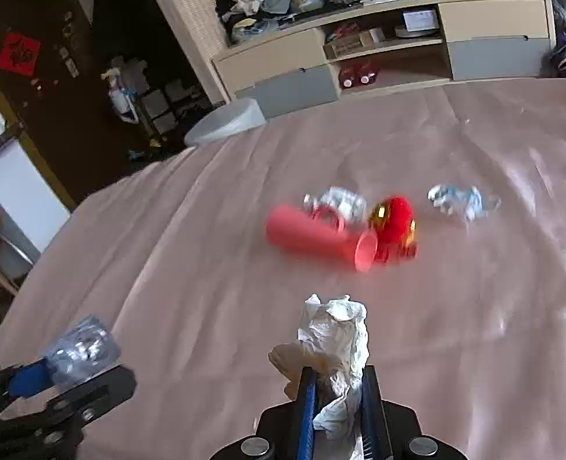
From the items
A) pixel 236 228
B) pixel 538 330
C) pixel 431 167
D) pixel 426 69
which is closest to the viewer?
pixel 538 330

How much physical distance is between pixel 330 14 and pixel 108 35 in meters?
1.403

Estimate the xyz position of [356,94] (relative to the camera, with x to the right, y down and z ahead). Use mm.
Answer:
(303, -607, 1486)

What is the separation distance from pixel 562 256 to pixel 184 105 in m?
2.210

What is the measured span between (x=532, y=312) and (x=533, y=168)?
6.47 inches

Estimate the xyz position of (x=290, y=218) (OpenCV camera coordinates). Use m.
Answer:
(0.006, -0.009, 0.287)

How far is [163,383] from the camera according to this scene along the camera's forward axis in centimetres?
24.8

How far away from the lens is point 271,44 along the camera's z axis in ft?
4.682

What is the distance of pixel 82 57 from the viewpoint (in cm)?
202.3

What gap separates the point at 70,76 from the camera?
6.626ft

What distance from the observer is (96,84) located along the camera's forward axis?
2111mm

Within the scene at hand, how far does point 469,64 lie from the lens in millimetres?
1231

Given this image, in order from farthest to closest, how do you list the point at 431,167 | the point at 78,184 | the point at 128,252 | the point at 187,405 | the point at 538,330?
1. the point at 78,184
2. the point at 128,252
3. the point at 431,167
4. the point at 187,405
5. the point at 538,330

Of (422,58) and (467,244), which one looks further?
(422,58)

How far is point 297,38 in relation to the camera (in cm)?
139.0

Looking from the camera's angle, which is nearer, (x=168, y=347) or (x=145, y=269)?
(x=168, y=347)

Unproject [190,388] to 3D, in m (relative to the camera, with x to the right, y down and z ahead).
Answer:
(-0.070, 0.110, 0.234)

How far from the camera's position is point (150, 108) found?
2137mm

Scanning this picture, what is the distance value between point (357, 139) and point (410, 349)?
11.65 inches

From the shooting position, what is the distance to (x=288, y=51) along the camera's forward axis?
1.432 m

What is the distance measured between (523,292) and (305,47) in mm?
1482

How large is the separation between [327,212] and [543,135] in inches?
10.00

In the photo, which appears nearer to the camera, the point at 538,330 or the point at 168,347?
the point at 538,330
